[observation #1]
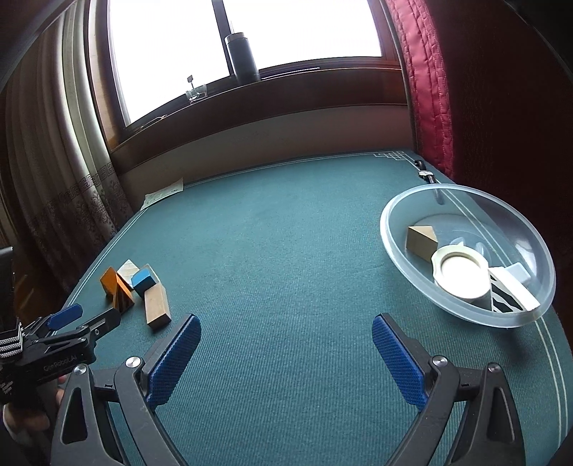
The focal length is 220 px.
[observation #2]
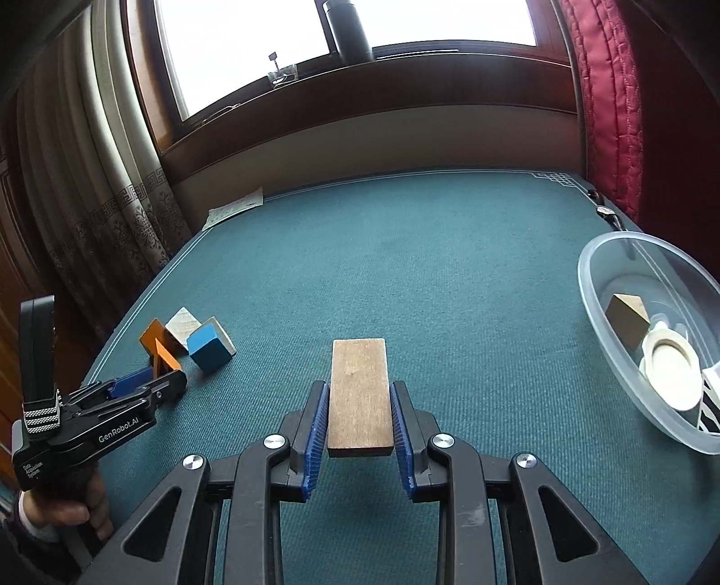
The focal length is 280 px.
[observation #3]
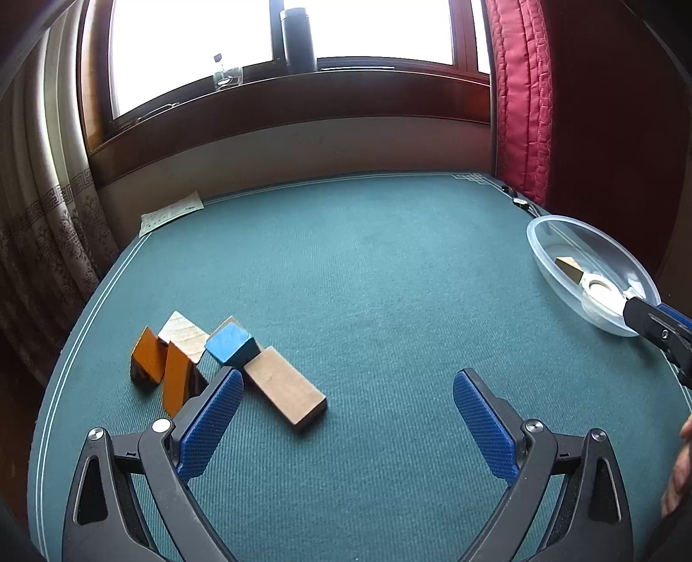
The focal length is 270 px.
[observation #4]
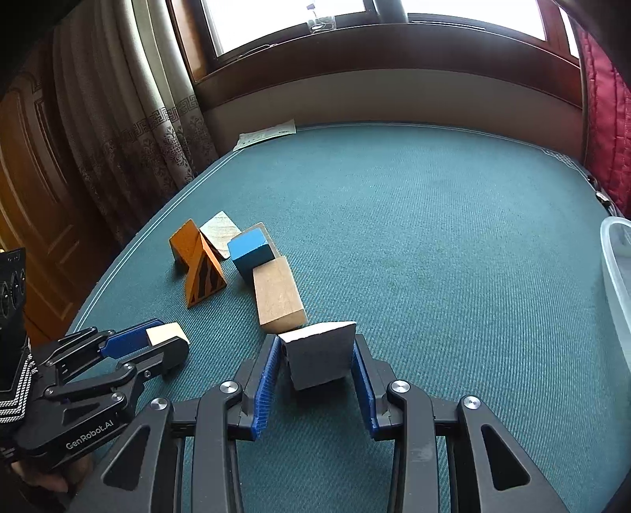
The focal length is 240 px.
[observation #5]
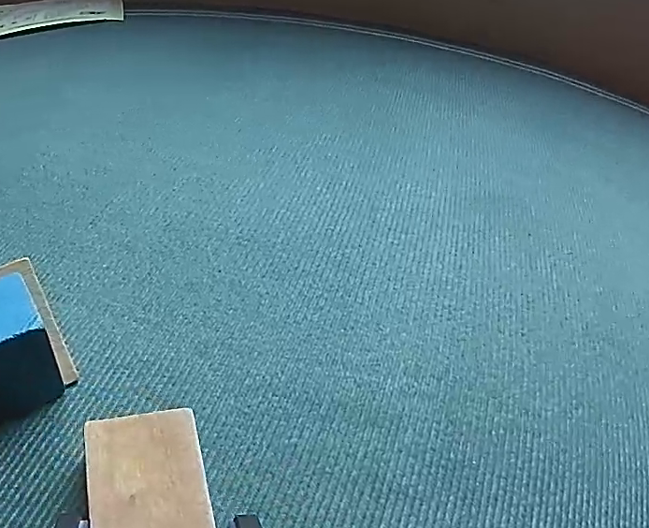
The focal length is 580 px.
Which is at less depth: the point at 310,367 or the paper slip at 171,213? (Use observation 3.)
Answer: The point at 310,367.
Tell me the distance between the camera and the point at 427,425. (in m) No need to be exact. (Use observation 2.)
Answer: About 0.09 metres.
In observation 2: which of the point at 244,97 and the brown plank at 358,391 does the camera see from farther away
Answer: The point at 244,97.
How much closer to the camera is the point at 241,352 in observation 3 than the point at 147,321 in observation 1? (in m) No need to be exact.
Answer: 0.03 metres.
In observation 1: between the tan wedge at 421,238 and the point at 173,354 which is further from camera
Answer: The tan wedge at 421,238.
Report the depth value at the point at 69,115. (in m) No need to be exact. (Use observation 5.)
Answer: About 0.29 metres.
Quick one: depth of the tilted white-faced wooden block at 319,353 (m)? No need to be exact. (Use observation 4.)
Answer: About 0.10 metres.
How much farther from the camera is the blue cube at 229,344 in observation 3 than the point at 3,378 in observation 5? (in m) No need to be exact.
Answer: 0.04 metres.
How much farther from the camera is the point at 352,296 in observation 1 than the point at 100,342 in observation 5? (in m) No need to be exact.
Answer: 0.03 metres.
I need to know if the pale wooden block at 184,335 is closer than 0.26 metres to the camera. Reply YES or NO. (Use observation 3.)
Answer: YES.
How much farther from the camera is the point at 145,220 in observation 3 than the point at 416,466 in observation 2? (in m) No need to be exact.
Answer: 0.37 metres.
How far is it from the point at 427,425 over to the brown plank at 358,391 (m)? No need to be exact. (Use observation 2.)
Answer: About 0.04 metres.
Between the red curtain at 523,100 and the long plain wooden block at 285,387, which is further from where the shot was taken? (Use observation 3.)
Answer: The red curtain.
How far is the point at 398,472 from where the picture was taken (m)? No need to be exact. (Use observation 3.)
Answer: About 0.13 metres.
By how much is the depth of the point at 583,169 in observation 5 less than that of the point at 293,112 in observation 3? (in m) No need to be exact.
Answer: 0.16 metres.
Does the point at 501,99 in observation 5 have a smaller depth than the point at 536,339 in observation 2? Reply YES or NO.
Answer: NO.
